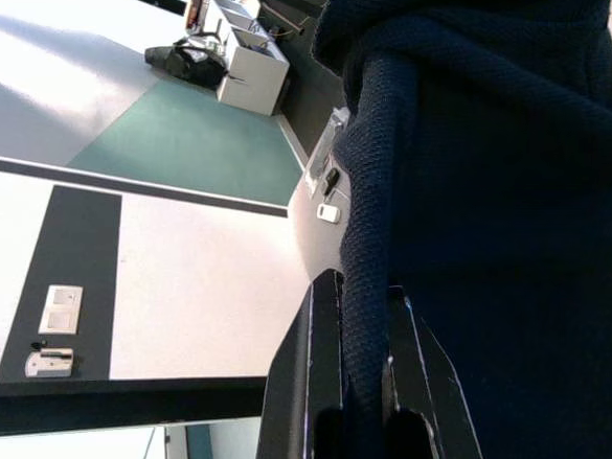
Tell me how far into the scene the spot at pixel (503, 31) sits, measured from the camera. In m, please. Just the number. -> 0.099
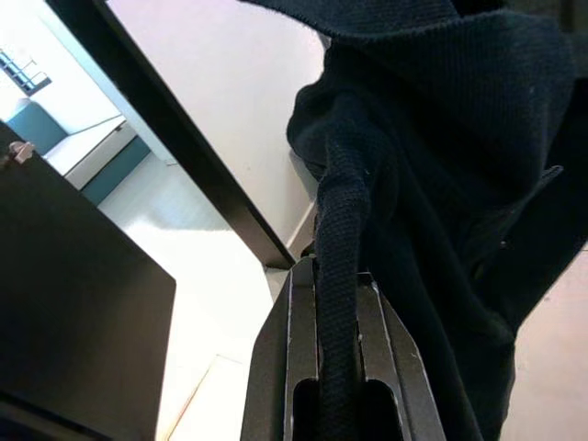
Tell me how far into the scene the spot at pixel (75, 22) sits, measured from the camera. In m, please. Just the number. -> 0.895
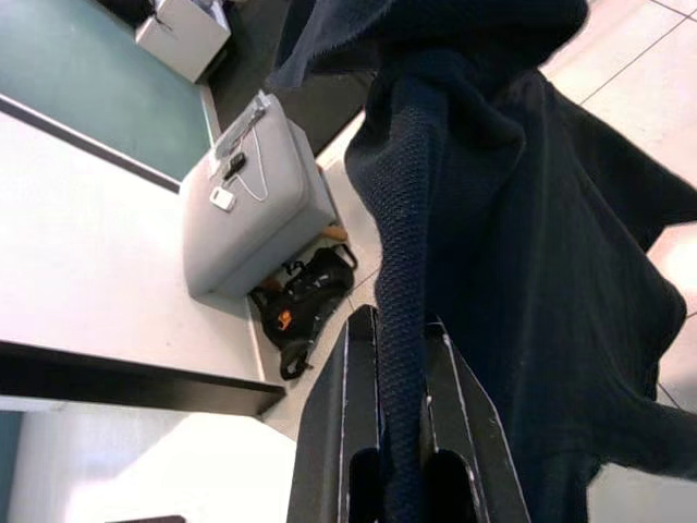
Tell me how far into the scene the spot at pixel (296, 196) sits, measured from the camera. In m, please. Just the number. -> 1.098
